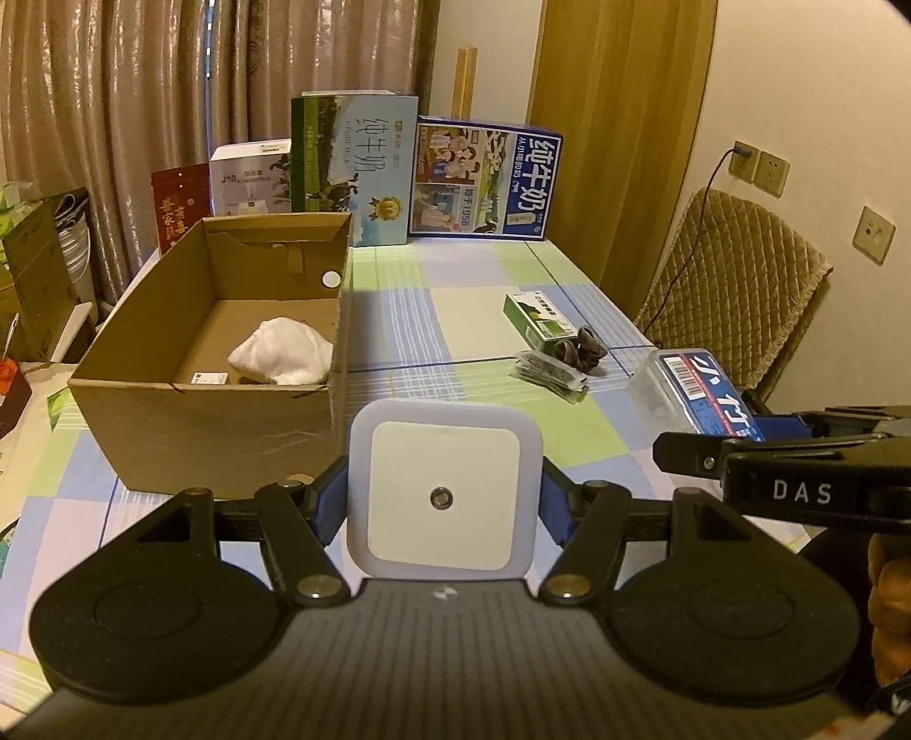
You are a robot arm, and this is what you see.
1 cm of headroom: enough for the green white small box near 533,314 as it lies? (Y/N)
N.
